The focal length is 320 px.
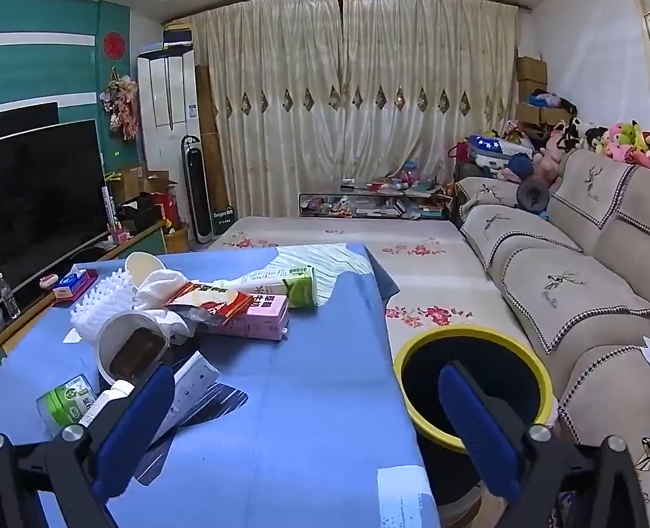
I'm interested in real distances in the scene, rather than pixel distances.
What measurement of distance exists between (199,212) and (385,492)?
2.668 m

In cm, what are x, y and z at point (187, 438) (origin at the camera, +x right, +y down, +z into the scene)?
(-13.1, 16.9, 25.5)

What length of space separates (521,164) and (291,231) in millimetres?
1800

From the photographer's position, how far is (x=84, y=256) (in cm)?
159.8

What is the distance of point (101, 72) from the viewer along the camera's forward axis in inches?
69.30

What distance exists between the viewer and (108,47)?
173.4cm

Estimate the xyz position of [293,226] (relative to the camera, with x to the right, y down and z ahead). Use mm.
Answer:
(-249, -301, 2526)

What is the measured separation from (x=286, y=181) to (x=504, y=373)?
2.786 metres

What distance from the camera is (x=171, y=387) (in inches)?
3.69

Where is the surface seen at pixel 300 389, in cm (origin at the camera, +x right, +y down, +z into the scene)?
(-2.5, 13.3, 32.1)

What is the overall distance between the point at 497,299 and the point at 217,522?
153.3cm

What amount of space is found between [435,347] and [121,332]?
43.7 centimetres

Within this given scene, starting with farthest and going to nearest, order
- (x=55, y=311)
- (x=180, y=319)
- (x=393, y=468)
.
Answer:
(x=55, y=311) > (x=180, y=319) > (x=393, y=468)

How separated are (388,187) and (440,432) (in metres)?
2.560

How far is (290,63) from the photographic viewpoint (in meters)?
2.495

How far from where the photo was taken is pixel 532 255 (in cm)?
119.9

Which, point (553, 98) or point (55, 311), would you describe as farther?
point (553, 98)

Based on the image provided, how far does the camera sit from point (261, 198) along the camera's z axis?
10.027ft

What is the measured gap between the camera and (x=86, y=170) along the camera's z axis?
1659 millimetres

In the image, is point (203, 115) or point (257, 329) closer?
point (257, 329)

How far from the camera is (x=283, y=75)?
254.9 cm

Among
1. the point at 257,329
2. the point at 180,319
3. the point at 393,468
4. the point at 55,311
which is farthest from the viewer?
the point at 55,311

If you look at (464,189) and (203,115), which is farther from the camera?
(203,115)
